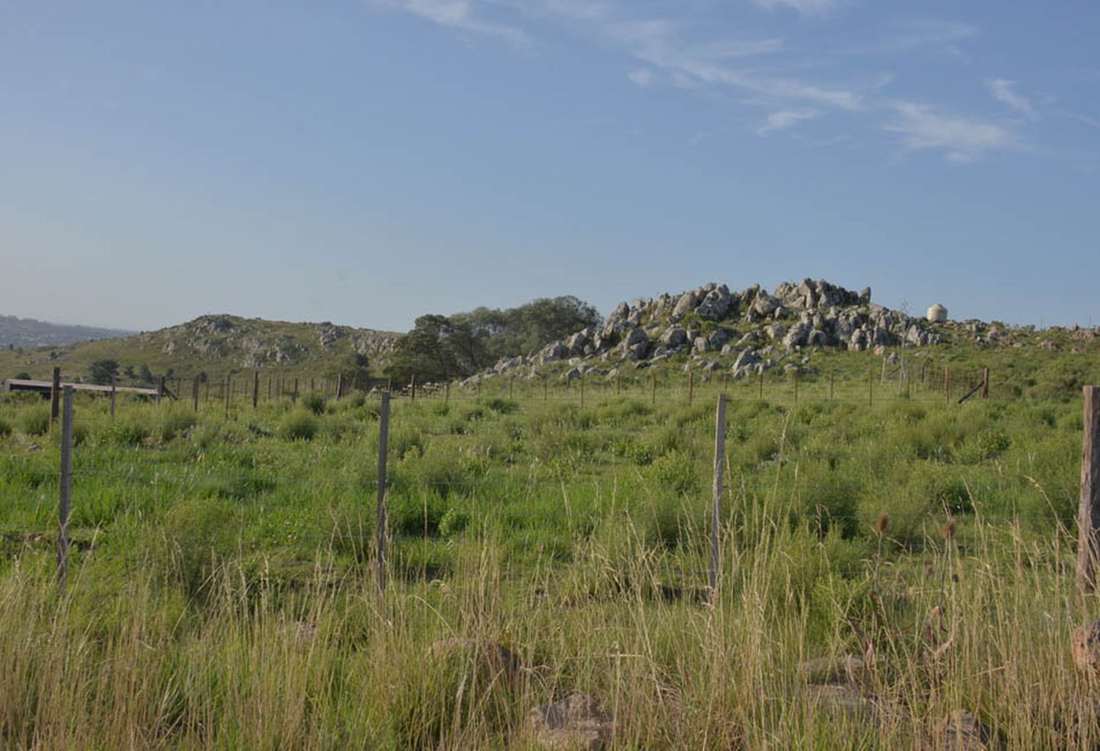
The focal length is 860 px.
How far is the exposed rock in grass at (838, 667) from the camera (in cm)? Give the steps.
Edge pixels: (804, 672), (867, 668)
True size ≈ 35.7 cm
Apparent size = √((867 - 804)² + (672 - 668)²) = 63 px
Depth = focal length · true size / apparent size = 860 · 35.7 / 63 = 487.3 cm
